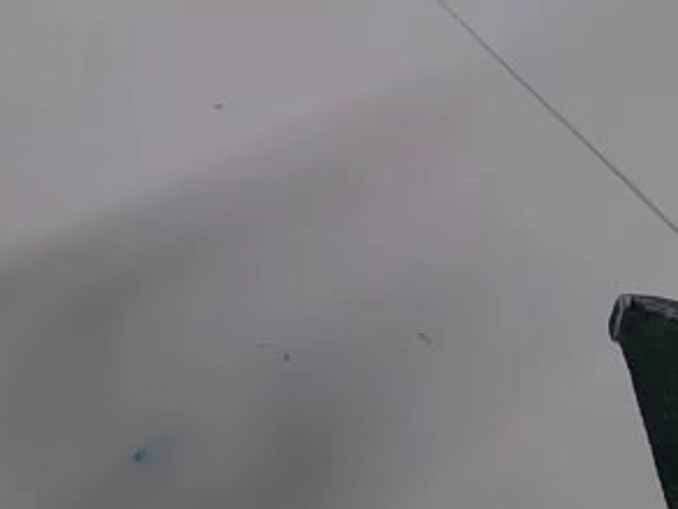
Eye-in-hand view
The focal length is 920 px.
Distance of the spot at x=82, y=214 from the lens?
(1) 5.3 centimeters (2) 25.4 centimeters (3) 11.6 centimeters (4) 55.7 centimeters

(2)

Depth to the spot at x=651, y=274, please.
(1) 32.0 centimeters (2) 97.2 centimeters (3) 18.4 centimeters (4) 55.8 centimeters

(1)

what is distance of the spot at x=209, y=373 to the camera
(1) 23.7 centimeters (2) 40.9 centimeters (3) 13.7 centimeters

(1)

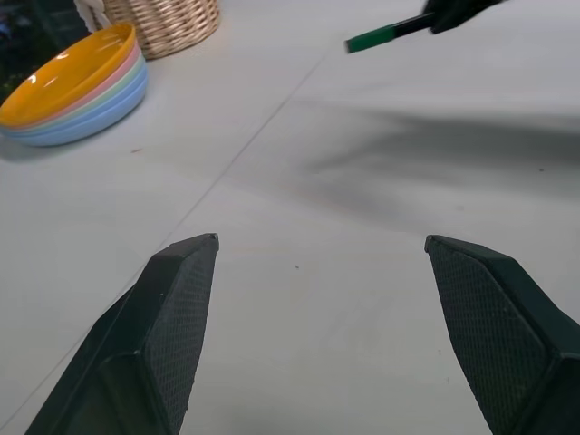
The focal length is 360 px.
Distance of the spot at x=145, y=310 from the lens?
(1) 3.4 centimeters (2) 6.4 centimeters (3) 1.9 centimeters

(2)

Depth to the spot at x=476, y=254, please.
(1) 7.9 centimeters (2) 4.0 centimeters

(1)

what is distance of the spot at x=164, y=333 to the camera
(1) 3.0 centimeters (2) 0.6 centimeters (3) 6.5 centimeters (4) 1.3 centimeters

(3)

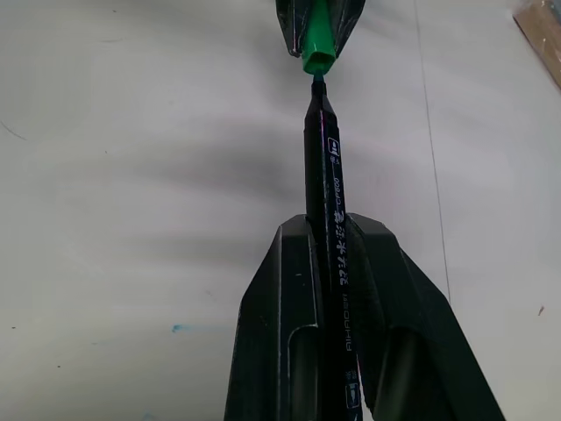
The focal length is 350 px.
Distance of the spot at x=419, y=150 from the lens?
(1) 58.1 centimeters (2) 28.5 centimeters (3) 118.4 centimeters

(2)

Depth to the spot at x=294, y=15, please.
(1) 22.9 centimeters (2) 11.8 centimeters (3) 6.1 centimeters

(2)

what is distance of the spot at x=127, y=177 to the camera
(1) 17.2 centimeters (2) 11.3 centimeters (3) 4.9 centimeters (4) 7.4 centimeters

(1)

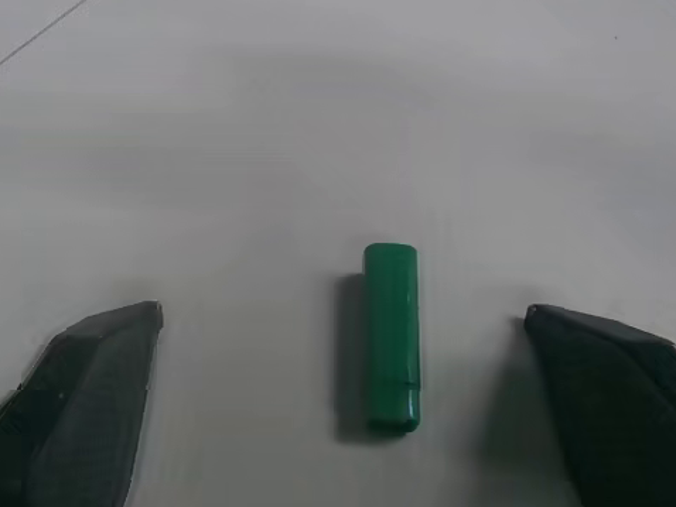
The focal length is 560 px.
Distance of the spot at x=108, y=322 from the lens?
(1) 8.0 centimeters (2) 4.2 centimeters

(1)

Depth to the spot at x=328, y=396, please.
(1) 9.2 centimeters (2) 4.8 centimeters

(1)

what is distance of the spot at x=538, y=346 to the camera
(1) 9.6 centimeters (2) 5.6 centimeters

(1)

